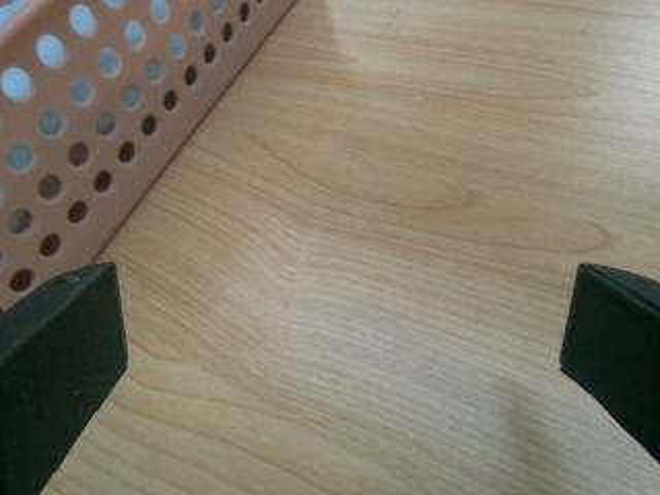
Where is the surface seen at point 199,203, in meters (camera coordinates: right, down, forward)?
(-0.054, -0.018, 0.182)

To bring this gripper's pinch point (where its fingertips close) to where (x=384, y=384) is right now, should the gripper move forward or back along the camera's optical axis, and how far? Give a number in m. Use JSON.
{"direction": "forward", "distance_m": 0.020}

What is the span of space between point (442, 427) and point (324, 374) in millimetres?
36

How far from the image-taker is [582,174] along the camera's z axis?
15.7 cm

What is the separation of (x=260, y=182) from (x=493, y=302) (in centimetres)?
9.9

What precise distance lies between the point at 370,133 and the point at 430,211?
1.80 inches

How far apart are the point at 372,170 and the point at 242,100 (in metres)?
0.08

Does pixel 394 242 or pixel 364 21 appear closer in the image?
pixel 394 242

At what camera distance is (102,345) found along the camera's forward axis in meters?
0.08

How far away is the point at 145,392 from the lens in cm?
14.4

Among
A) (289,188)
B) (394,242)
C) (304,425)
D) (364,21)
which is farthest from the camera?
(364,21)

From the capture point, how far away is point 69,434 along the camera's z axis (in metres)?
0.07

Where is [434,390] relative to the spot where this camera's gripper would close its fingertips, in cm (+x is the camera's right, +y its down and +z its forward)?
(2.7, 3.5, 1.7)

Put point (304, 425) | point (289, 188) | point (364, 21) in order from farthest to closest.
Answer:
point (364, 21)
point (289, 188)
point (304, 425)

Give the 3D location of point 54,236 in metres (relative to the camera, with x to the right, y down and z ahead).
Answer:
(-0.100, -0.004, 0.156)

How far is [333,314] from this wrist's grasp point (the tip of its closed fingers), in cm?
3.8

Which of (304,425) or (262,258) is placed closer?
(304,425)

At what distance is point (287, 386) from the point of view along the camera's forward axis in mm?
137

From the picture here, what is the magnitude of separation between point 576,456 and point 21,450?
122 mm

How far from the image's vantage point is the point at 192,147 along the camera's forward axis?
199 mm

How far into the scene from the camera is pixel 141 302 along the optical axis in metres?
0.16

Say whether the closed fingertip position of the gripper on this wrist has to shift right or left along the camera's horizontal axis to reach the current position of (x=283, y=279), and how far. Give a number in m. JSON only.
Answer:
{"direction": "left", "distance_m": 0.019}

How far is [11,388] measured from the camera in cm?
5.5

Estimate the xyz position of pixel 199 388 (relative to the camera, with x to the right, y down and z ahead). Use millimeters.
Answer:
(-42, 45, 142)

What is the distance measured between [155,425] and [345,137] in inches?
5.04

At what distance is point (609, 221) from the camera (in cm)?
14.7

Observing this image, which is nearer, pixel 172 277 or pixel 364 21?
pixel 172 277
